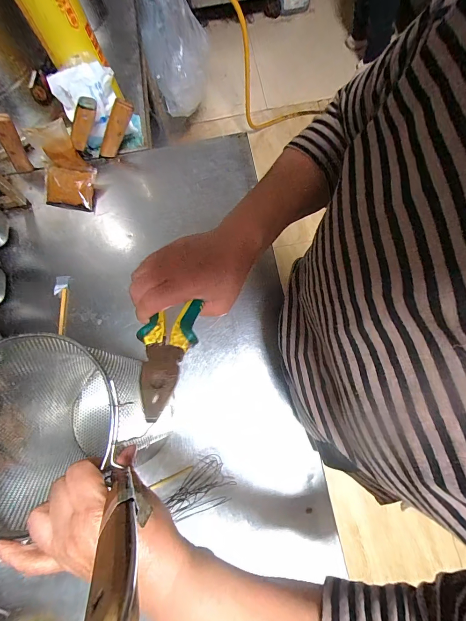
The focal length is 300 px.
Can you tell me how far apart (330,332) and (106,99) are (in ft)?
1.879

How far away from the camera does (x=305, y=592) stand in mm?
229

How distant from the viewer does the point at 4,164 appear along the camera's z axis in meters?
0.594

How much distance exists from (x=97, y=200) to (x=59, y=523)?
1.702ft

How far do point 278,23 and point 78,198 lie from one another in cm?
204.5

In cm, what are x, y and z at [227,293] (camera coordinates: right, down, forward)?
(-0.6, -1.7, 30.3)

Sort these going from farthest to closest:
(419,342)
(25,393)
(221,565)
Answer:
(25,393) → (221,565) → (419,342)

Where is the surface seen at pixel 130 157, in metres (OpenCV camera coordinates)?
(-0.204, -0.303, 0.601)

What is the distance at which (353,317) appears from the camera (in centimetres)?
22.0

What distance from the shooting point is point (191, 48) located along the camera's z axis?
3.830 ft

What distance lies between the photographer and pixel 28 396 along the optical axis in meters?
0.479

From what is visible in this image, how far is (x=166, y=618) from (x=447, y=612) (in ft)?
0.649

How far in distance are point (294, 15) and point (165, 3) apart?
1181mm

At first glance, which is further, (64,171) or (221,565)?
(64,171)

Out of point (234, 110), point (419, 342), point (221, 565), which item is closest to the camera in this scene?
point (419, 342)

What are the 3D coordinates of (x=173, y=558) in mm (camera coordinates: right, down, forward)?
(-43, 178, 217)

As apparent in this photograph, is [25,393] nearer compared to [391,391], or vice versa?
[391,391]

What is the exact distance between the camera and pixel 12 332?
538mm

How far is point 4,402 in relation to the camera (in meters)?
0.475

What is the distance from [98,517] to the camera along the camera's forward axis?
213mm

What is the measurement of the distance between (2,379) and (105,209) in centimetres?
33.6

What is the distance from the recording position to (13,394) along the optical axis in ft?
1.568

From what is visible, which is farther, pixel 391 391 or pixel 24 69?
pixel 24 69
